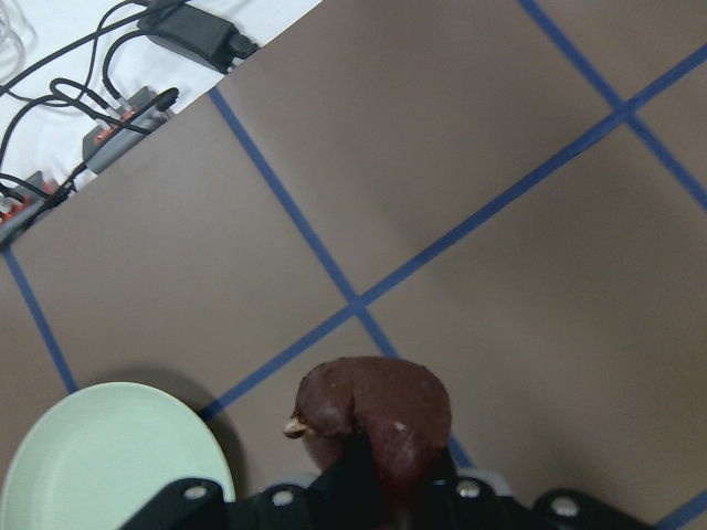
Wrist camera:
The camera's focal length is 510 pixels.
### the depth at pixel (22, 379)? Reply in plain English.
The range from the camera to pixel (22, 379) is 17.3in.

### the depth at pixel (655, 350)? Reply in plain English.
The range from the camera to pixel (655, 350) is 13.6in.

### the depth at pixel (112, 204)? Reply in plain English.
The range from the camera to pixel (112, 204) is 17.8in.

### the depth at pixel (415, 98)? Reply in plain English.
The range from the camera to pixel (415, 98) is 16.1in.

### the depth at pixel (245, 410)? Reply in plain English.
The range from the camera to pixel (245, 410) is 15.6in.

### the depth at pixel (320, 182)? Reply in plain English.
The range from the camera to pixel (320, 182) is 16.3in.

